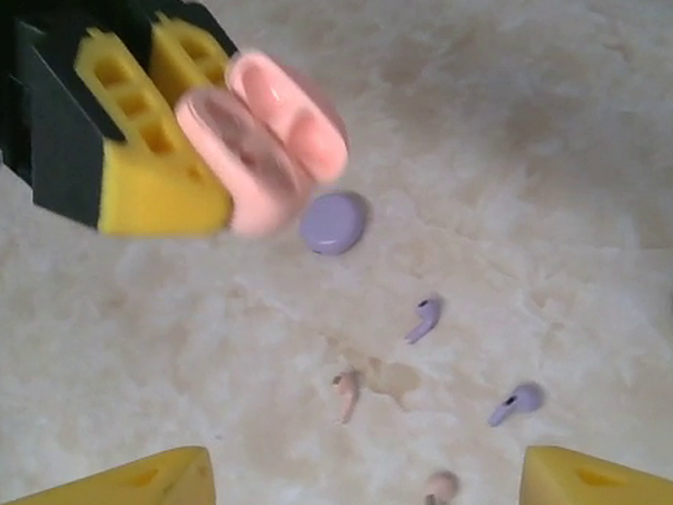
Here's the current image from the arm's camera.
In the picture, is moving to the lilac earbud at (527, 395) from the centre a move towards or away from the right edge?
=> Towards.
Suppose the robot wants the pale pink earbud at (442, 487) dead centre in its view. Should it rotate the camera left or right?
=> Right.
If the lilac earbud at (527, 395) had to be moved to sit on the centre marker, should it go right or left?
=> Left.
